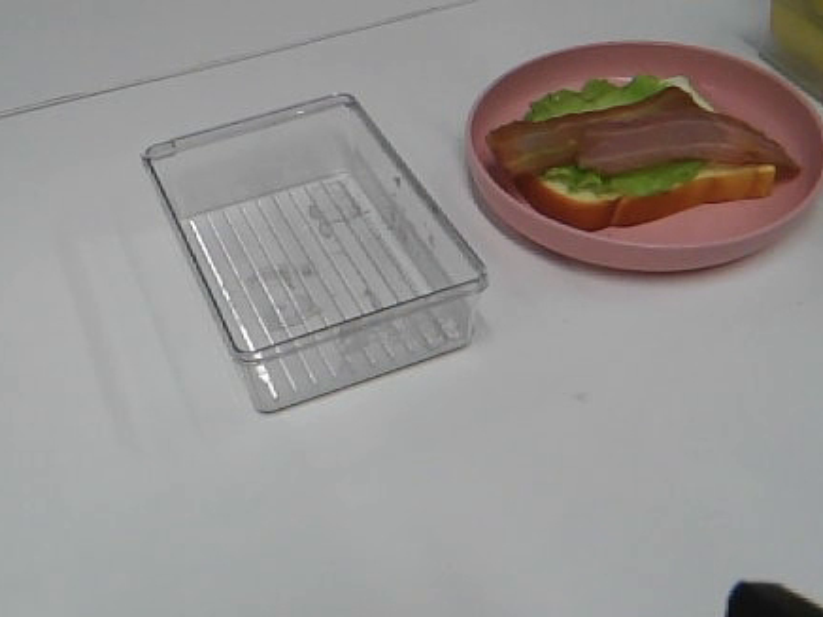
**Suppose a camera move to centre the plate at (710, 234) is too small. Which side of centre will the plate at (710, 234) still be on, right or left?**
right

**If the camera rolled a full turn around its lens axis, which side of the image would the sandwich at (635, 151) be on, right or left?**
right

